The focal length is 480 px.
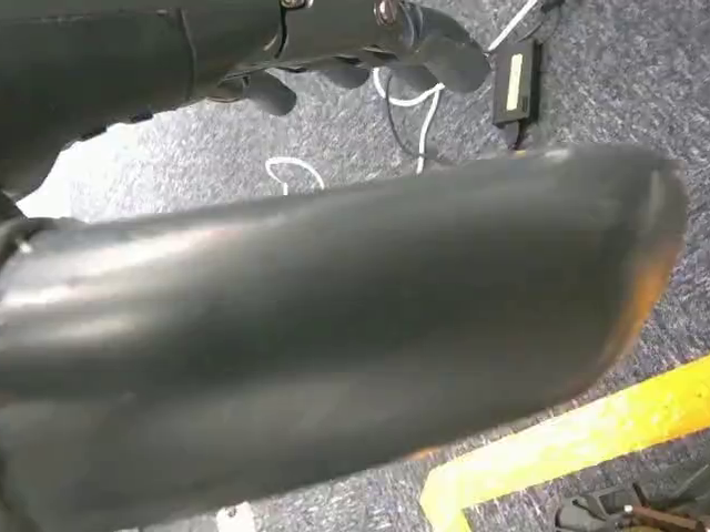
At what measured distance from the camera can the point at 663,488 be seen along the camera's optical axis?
0.443 m

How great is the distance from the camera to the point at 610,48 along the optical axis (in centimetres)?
57.5

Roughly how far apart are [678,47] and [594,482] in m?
0.481

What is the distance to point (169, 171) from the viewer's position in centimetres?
119.9

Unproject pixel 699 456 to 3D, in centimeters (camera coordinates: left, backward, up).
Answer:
(-32.1, -44.0, -17.8)

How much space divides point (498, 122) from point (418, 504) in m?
0.524

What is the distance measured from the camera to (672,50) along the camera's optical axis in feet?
1.737

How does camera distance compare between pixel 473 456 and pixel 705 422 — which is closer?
pixel 705 422

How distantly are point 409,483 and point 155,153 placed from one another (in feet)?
3.405

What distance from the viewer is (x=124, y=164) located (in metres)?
1.335

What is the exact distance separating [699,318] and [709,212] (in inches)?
4.25

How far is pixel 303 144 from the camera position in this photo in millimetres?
931

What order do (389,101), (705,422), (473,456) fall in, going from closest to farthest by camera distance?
(705,422) < (473,456) < (389,101)

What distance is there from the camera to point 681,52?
20.61 inches

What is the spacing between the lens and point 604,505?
1.527 ft

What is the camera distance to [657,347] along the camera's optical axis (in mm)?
480

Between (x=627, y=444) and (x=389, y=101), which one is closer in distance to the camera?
(x=627, y=444)

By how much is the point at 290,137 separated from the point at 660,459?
0.793 metres

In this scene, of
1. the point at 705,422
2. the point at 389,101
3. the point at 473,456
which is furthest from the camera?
the point at 389,101

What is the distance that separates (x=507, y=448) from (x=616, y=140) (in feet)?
1.247

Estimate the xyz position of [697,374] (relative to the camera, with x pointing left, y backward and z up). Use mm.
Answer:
(-329, -455, -104)

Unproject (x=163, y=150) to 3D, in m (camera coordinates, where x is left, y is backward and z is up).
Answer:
(0.497, -1.238, 0.301)
